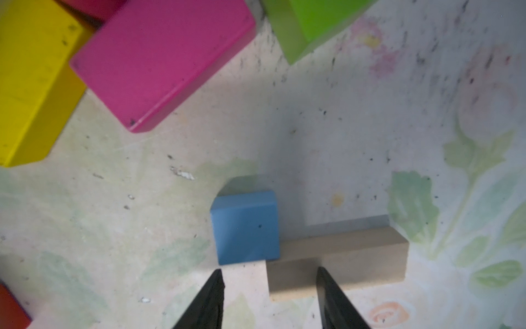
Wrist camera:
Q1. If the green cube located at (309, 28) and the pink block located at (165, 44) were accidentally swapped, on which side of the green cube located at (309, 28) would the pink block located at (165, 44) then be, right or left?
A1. Right

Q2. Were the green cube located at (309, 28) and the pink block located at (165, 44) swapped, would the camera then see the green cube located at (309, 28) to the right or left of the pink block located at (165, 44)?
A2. Left

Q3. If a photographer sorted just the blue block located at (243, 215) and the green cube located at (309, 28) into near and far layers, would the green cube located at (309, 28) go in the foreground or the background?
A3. The foreground

